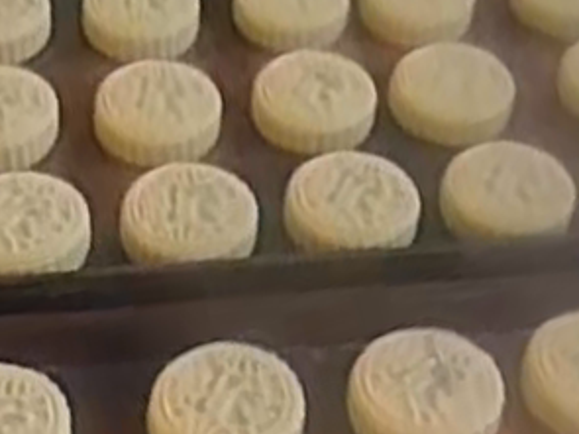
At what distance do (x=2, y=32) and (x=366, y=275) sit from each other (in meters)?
0.28

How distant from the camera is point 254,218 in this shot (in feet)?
2.49

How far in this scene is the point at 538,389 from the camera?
701mm

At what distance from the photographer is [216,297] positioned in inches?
28.33

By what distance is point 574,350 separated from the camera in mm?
703

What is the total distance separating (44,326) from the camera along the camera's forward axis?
70.1 centimetres

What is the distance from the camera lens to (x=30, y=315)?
705mm

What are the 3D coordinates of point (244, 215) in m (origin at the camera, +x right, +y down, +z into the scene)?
(-0.024, -0.001, 0.757)

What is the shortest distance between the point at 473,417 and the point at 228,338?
0.410ft

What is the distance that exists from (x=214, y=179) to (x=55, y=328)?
12.5 cm

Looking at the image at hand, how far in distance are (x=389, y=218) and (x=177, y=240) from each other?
116 mm

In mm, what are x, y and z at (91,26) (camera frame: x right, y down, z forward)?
(-121, -116, 873)

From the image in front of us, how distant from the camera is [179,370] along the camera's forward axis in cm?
67.5

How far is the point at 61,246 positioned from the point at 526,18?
14.40 inches

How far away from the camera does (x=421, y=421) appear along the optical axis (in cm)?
66.8

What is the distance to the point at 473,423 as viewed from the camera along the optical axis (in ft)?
2.21

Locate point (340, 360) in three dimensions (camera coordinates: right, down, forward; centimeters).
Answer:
(2.4, 6.9, 69.6)

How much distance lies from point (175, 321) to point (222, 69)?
234mm
